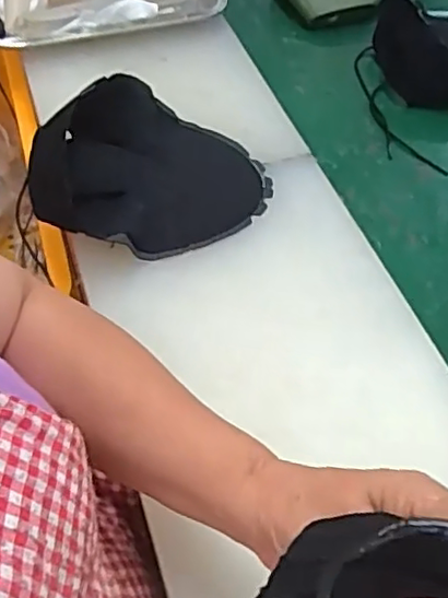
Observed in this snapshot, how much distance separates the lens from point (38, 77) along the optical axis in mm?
724

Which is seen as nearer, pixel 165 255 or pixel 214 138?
pixel 165 255

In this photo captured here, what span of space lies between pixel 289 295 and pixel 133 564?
23.9 cm

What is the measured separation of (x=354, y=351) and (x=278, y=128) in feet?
0.833

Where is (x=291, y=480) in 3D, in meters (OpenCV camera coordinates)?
(0.032, 0.085, 0.335)

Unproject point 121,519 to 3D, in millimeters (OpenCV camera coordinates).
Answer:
(-80, 170, 545)

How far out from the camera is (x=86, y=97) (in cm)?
63.3

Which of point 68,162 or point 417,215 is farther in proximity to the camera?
point 417,215

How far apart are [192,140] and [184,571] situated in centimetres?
39.5

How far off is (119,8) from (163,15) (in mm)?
55

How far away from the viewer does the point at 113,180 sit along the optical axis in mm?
596

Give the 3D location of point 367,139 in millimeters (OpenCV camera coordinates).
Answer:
(160, -180, 741)

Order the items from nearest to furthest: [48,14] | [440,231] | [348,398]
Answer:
[348,398] < [440,231] < [48,14]

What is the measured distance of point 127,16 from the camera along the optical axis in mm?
754

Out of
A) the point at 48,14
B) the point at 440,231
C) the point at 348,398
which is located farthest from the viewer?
the point at 48,14

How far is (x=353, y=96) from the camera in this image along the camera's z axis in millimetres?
793

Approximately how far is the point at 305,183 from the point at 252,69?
0.663ft

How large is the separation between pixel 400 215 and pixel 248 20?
1.363ft

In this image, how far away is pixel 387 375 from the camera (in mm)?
544

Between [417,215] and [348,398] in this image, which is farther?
[417,215]

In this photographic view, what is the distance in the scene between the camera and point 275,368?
553 mm

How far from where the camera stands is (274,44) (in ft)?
2.957

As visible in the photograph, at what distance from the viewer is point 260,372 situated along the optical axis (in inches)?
21.69
